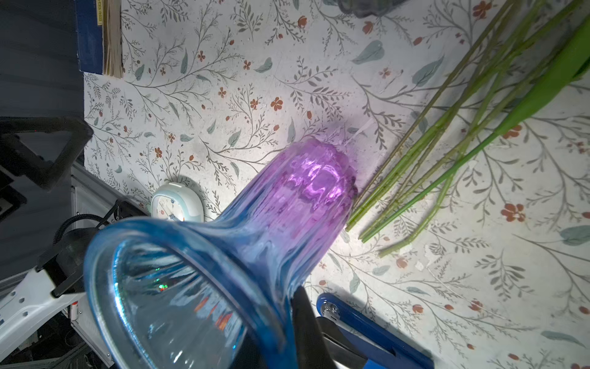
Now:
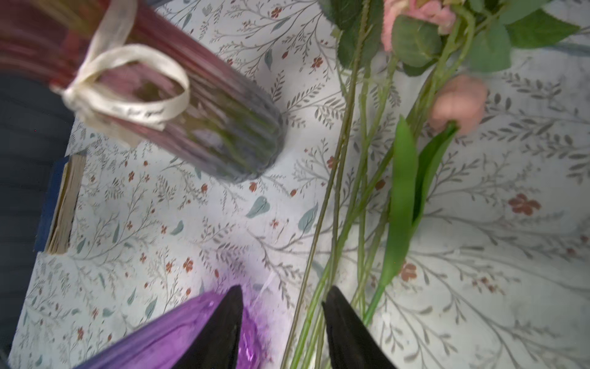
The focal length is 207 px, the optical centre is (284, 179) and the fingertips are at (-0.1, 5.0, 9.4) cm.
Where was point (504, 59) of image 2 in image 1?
out of view
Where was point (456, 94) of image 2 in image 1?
out of view
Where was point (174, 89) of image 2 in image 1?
out of view
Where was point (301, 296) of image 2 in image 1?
[399, 145]
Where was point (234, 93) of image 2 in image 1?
out of view
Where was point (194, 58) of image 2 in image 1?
out of view
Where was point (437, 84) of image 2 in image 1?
out of view
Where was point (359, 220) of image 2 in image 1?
[488, 81]
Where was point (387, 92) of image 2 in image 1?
out of view
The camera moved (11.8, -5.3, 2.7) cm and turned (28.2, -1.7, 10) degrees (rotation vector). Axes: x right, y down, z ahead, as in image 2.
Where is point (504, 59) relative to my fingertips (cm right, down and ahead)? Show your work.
Match in image 1: out of view, so can't triangulate
Depth: about 15.7 cm
Right of the camera: about 16.8 cm
Down from the camera: about -8.6 cm
Offset = (right, down, depth) - fingertips = (16.8, -8.6, 15.7) - (-0.1, 5.0, 9.4) = (16.9, -13.6, 6.3) cm
Between the fingers? no
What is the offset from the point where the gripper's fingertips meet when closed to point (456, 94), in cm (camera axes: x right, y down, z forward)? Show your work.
Match in image 1: out of view, so can't triangulate
Depth: about 14.7 cm
Right of the camera: about 12.3 cm
Down from the camera: about -5.7 cm
Offset = (right, down, depth) - fingertips = (12.3, -5.7, 14.7) - (-0.1, 5.0, 9.4) = (12.4, -10.7, 5.3) cm
Between the fingers? no
